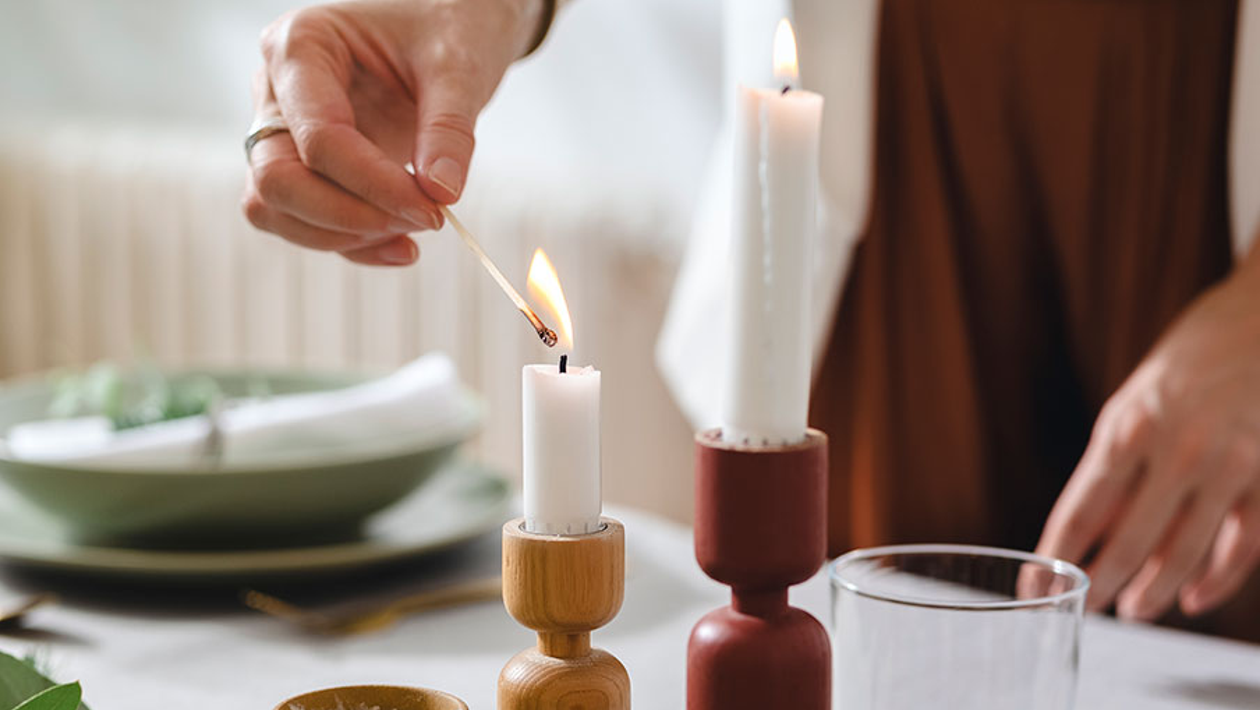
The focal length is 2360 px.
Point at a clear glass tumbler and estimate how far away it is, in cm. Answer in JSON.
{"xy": [952, 702], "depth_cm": 69.0}
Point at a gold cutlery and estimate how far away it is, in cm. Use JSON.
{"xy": [374, 611], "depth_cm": 91.4}
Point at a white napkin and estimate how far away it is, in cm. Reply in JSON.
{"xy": [272, 426], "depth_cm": 97.5}
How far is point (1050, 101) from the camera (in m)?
1.110
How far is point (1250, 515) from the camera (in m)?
0.971
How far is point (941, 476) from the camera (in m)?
1.156
